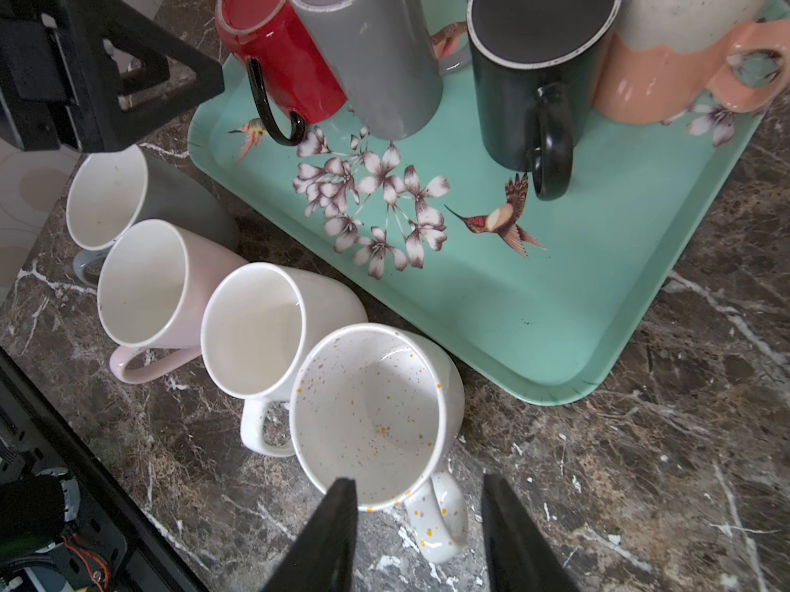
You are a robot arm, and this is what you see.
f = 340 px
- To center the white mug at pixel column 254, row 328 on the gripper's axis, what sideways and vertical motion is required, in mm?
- To line the gripper up with the white mug at pixel column 254, row 328 in its own frame, it should move 126 mm to the left and 48 mm down.
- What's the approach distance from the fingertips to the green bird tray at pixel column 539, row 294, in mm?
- Approx. 163 mm.
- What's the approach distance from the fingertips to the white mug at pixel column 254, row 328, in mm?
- Approx. 165 mm.
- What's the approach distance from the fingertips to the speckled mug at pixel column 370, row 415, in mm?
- Approx. 140 mm.
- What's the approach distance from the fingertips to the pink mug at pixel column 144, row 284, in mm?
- Approx. 171 mm.
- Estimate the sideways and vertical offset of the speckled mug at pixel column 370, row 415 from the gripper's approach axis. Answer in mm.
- The alignment correction needed for the speckled mug at pixel column 370, row 415 in gripper coordinates is 36 mm to the left and 109 mm down.
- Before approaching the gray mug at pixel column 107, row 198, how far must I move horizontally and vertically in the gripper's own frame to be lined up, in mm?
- Aligning the claw with the gray mug at pixel column 107, row 198 in the gripper's frame takes 249 mm to the left and 34 mm up.
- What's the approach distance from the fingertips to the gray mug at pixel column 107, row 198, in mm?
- Approx. 220 mm.
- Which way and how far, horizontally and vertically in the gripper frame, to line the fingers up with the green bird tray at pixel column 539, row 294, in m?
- The gripper should go 0.090 m to the right and 0.021 m down.
